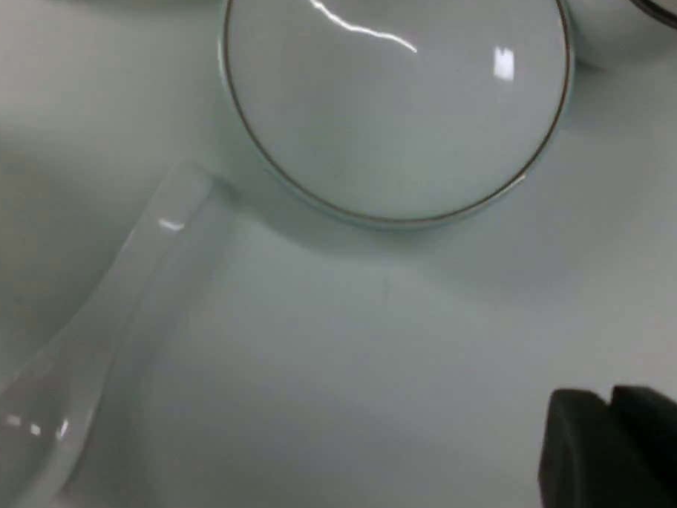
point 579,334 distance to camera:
284 mm
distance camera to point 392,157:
288 mm
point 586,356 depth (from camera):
283 mm
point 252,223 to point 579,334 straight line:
146 mm
